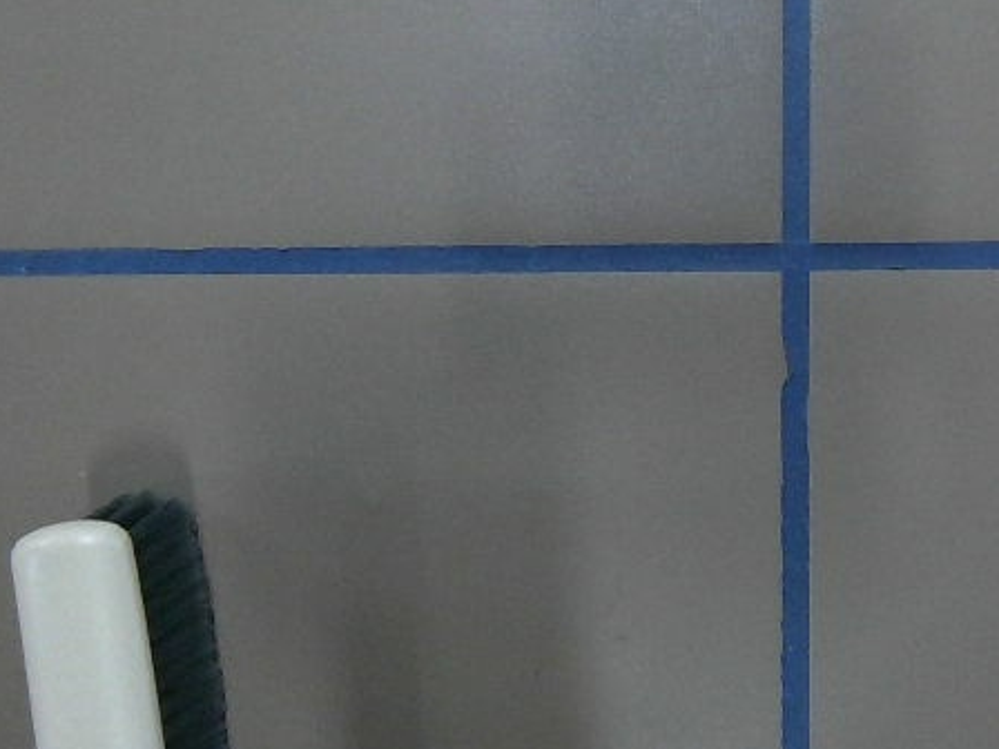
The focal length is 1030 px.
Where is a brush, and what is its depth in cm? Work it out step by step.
Pixel: (112, 587)
Opposite edges: (36, 733), (224, 708)
Span in pixels = √((224 − 36)² + (733 − 708)²) = 190 px
Actual span ≈ 6.5 cm
Depth = focal length × actual span / span in pixels = 1030 × 6.5 / 190 = 35.2 cm
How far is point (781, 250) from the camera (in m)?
0.37
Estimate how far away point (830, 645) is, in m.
0.37
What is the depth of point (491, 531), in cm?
37.4
